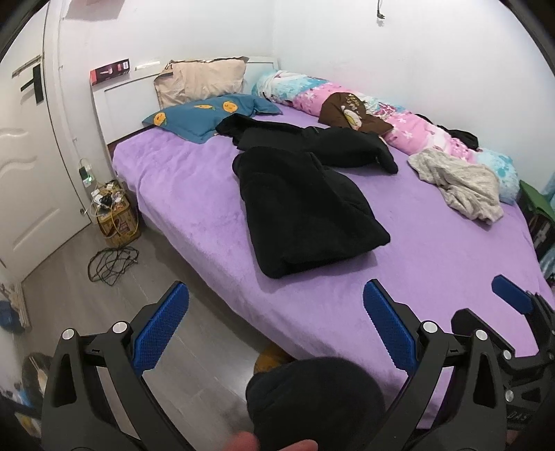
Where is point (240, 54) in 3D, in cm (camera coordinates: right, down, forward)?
(-25.9, -129.9, 122.6)

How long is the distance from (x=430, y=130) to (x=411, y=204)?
2.442 ft

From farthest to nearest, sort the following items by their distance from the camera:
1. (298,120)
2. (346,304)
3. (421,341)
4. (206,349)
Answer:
(298,120) > (206,349) > (346,304) > (421,341)

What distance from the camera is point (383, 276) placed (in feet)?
1.36

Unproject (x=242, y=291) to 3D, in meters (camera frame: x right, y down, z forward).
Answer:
(-0.068, 0.138, 0.434)

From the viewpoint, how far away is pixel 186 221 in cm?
53.0

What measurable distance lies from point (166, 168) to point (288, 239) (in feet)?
1.81

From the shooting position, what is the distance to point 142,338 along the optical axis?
0.205ft

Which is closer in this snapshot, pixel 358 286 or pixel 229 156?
pixel 358 286

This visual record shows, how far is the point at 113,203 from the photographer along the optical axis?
85.5 cm

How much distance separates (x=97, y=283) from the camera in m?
0.77

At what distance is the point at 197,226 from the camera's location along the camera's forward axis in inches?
20.42

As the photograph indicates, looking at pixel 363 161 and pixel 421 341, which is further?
pixel 363 161

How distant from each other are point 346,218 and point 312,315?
197 mm

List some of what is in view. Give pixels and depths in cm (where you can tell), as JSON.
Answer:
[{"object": "white door", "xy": [24, 156]}, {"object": "blue pillow", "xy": [207, 117], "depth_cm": 88.8}, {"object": "purple bed", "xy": [194, 194], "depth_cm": 59.2}, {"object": "large black garment", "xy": [308, 205], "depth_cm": 44.8}, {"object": "crumpled grey garment", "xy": [461, 183]}, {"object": "rolled pink quilt", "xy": [398, 117], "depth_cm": 99.2}]

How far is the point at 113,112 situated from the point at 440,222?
153.4cm

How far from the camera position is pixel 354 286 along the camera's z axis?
0.40 m

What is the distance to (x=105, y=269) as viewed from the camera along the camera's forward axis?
835 mm
